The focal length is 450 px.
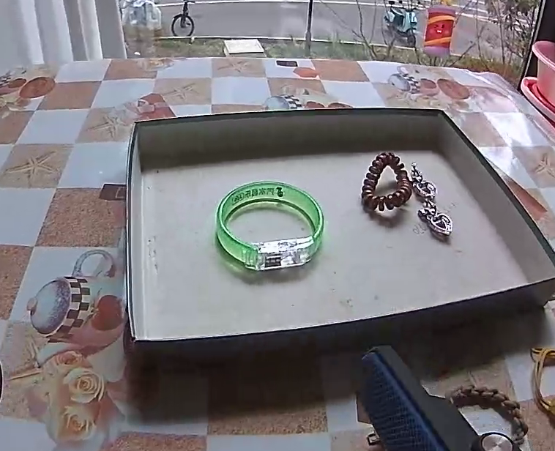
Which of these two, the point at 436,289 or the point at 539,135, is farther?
the point at 539,135

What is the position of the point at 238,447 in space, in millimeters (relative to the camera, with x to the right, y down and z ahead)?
(-16, 112, 210)

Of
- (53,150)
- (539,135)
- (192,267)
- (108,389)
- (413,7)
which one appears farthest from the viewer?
(413,7)

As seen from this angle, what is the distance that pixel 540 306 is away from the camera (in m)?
0.291

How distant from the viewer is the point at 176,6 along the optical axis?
3.756ft

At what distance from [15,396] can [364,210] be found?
271 mm

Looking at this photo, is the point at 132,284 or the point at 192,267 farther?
the point at 192,267

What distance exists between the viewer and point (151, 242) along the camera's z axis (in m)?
0.302

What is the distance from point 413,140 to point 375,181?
0.326ft

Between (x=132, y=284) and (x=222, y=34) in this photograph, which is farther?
(x=222, y=34)

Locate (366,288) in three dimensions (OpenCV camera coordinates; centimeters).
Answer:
(5.9, 4.0, 29.0)

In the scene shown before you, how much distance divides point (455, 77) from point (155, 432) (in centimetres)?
54.2

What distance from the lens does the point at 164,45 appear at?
48.06 inches

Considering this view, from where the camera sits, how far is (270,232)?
0.316 meters

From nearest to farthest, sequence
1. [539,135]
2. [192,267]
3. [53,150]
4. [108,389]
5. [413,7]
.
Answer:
1. [108,389]
2. [192,267]
3. [53,150]
4. [539,135]
5. [413,7]

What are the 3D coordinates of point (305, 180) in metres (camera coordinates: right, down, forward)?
(0.023, -0.036, 0.363)

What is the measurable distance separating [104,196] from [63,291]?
96 millimetres

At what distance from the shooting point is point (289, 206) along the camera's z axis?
0.336m

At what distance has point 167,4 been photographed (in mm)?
1133

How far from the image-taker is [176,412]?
21.9 centimetres

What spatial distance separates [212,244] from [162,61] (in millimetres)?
316

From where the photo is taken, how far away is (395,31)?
4.163 ft

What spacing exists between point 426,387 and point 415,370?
1.3 cm
